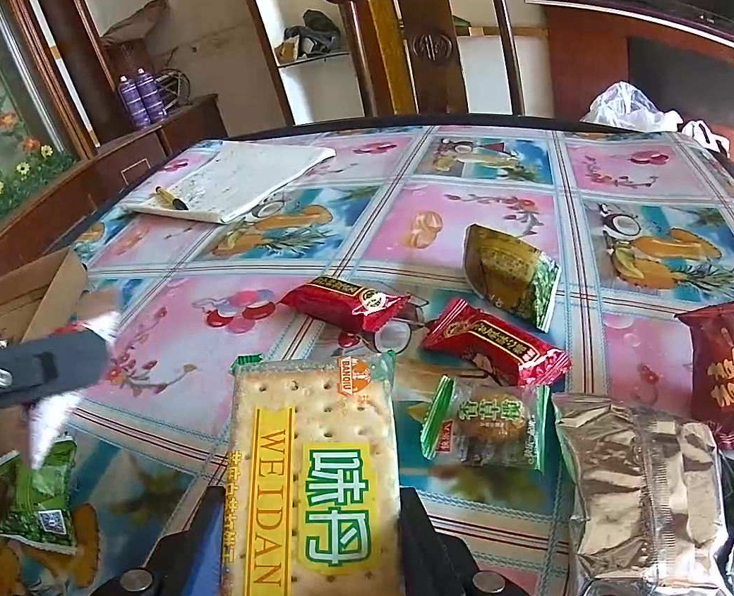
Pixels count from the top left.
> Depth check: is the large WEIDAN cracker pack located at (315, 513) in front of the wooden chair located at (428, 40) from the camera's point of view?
Yes
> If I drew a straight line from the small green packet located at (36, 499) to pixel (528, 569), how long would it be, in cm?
21.4
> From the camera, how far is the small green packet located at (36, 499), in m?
0.141
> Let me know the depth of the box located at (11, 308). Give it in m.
0.331
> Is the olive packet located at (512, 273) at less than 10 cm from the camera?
No
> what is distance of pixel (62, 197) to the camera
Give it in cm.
107.5
